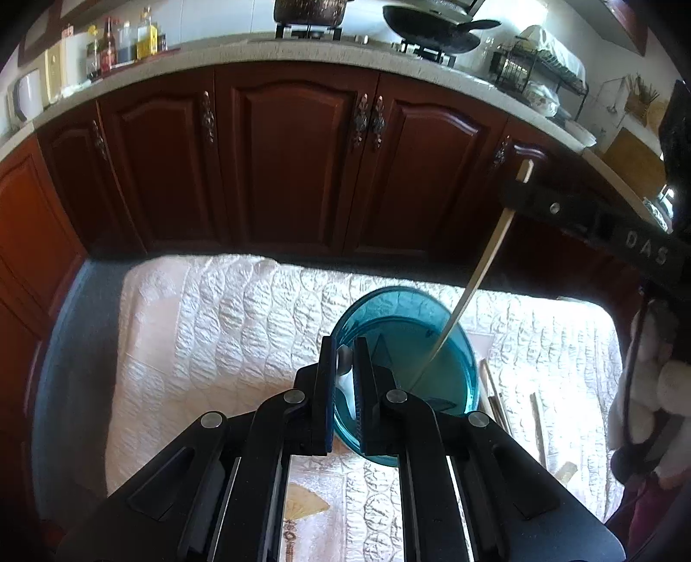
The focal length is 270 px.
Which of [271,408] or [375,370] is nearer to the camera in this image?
[271,408]

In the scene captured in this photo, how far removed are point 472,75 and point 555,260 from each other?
90.7 centimetres

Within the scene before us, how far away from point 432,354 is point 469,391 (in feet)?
0.14

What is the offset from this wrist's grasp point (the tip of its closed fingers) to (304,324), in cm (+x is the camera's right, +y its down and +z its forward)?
(-4.0, 0.9, 15.4)

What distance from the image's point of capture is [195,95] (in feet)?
1.55

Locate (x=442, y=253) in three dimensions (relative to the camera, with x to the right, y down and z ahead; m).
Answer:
(0.410, -0.118, 1.021)

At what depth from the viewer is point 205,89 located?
46.5 centimetres

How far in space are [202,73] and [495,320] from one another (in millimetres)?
787

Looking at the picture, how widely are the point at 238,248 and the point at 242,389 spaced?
2.506ft

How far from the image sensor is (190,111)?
0.50m

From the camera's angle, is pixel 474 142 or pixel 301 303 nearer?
pixel 301 303

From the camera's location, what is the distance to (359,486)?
0.21m

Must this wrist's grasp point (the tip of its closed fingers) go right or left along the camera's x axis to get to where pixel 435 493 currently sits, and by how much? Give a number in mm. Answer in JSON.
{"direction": "right", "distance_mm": 22}

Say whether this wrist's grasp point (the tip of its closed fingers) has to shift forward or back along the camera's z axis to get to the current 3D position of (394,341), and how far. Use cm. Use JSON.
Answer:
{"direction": "forward", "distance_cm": 7.9}

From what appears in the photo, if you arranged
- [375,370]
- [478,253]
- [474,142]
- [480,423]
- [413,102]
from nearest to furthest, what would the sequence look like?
[480,423], [375,370], [413,102], [474,142], [478,253]

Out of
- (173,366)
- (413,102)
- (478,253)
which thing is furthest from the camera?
(478,253)

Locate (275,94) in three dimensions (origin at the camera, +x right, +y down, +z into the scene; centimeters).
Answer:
(-16.0, -46.0, 51.5)

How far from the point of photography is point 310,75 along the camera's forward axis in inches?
19.13

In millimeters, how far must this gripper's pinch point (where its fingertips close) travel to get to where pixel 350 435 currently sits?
65

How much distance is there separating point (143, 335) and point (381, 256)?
883 millimetres

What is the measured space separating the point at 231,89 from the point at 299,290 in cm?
56.5

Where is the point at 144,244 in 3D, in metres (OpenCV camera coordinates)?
(-0.783, -0.154, 0.843)

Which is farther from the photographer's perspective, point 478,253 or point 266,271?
point 478,253

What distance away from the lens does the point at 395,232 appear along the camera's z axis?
36.26 inches

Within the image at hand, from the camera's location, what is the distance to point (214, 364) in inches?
10.04

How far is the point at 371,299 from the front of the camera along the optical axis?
0.613 feet

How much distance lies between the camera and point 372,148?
0.66 metres
